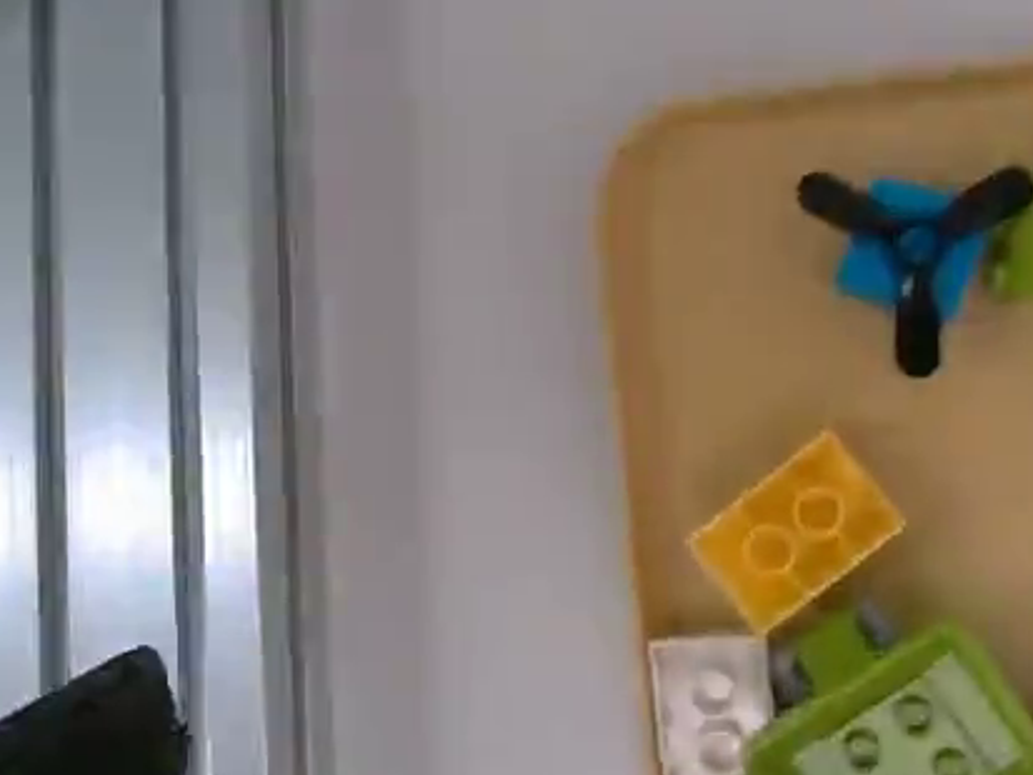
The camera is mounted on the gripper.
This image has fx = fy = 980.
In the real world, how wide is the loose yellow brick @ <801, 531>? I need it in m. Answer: 0.034
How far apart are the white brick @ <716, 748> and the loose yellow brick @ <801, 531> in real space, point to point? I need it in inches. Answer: 2.6
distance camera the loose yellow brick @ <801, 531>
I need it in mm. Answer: 266
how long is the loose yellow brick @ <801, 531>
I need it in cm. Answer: 5.1
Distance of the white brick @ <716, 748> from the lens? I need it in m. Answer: 0.270
